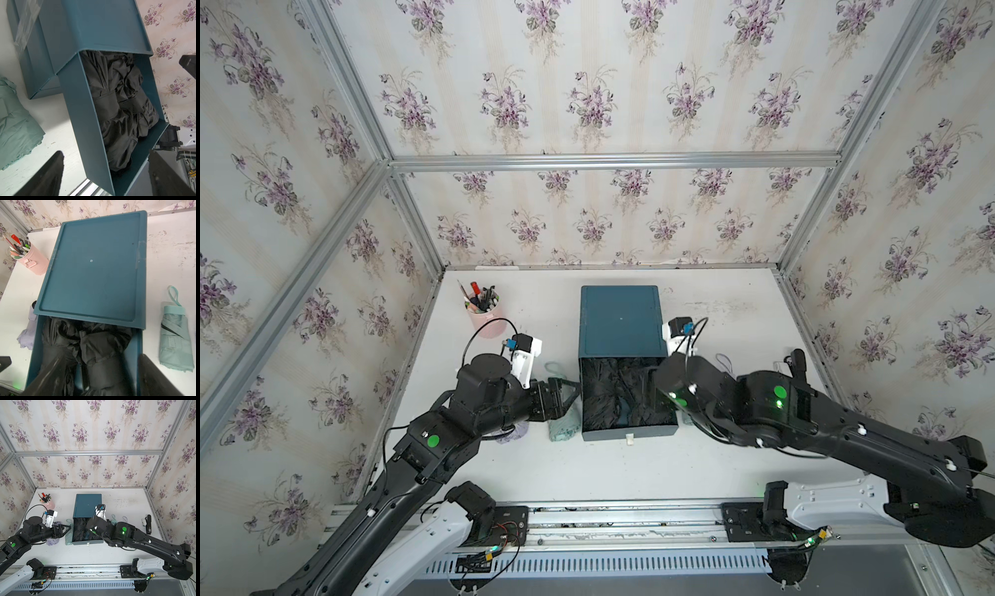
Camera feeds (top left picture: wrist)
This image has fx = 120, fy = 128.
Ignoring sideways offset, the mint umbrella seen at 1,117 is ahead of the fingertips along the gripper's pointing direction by 3.5 in.
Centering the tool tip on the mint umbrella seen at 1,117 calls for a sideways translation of 6.8 in to the left.
